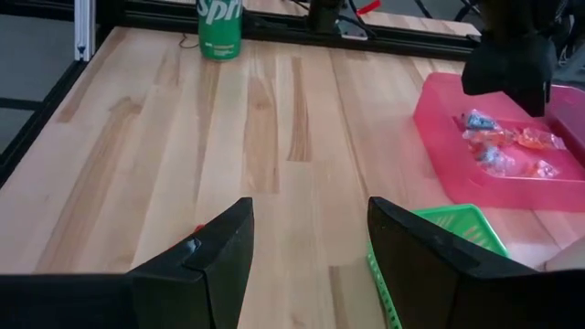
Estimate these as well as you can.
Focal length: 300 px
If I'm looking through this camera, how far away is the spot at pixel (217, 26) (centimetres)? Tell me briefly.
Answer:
The spot at pixel (217, 26) sits about 42.5cm away.
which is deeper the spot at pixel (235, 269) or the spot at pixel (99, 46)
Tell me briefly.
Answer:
The more distant is the spot at pixel (99, 46).
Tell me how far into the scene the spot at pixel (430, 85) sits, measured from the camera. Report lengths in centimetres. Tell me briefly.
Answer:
Depth: 39.8cm.
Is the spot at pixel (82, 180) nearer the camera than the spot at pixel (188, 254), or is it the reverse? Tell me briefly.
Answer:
I'd say the spot at pixel (188, 254).
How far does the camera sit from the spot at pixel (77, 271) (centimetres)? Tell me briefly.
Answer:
The spot at pixel (77, 271) sits about 24.9cm away.
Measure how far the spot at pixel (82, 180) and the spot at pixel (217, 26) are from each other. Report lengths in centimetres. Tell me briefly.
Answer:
26.9cm
